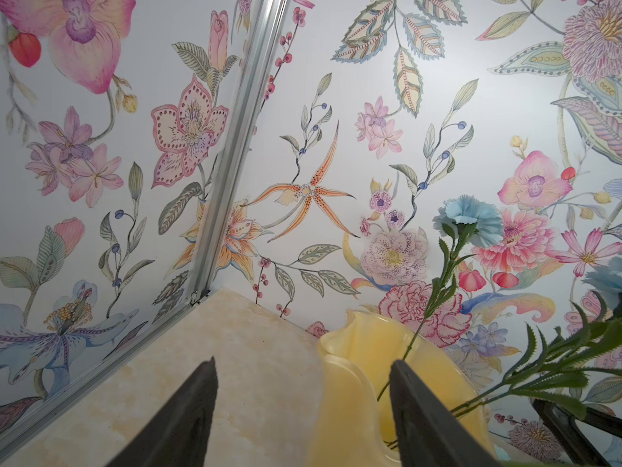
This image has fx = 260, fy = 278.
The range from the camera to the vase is 7.4 inches.
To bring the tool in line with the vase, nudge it right.
